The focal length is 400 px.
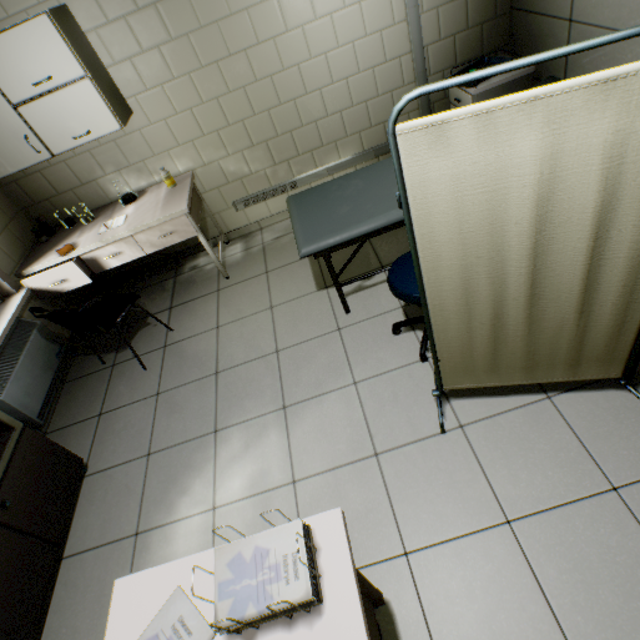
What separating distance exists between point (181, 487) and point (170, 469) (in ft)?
0.56

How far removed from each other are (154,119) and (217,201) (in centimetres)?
92

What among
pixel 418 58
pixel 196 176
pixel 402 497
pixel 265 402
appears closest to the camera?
pixel 402 497

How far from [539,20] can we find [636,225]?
2676 mm

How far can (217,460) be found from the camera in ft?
8.58

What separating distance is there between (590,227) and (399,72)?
2847 millimetres

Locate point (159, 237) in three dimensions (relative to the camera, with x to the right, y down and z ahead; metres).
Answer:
(-1.38, -0.71, 3.39)

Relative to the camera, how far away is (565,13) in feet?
8.87

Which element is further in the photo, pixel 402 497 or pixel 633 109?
pixel 402 497

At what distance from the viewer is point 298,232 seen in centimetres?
273

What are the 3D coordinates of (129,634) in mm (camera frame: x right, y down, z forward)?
(-584, 958, 1292)

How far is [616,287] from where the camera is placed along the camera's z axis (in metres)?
1.57

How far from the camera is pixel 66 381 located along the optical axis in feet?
11.9

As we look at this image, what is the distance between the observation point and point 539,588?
5.72ft

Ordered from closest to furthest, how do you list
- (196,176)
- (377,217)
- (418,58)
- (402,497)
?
(402,497), (377,217), (418,58), (196,176)

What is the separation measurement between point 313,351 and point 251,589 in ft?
6.13

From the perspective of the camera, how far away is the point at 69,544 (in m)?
2.56

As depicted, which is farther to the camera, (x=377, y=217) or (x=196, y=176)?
(x=196, y=176)

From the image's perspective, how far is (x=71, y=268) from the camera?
11.1 ft

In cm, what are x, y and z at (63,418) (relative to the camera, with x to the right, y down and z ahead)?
(-209, 79, 332)

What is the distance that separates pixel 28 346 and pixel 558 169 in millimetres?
3730

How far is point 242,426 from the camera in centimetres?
273

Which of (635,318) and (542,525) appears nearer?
(635,318)
